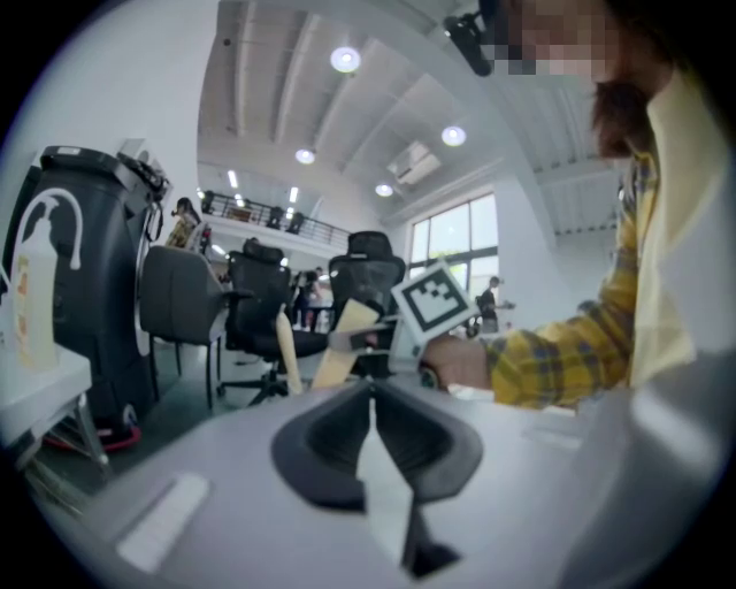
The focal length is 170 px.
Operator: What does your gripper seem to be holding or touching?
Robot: A thin, pale, pointed piece appears to be between my dark gripper fingers, though I can't tell exactly what it is.
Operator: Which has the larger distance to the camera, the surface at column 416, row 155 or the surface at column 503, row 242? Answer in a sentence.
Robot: The surface at column 416, row 155 is further away.
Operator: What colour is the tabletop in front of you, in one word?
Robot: Grey
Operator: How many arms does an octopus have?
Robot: An octopus has eight arms.
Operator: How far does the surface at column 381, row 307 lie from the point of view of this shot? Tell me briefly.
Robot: Depth: 101 centimetres.
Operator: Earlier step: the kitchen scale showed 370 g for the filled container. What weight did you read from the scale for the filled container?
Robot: 370 g
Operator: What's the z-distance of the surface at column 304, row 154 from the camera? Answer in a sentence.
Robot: Its depth is about 394 centimetres.
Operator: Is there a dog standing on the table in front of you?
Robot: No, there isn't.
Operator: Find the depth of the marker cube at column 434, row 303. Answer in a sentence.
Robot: The depth is 16 centimetres.
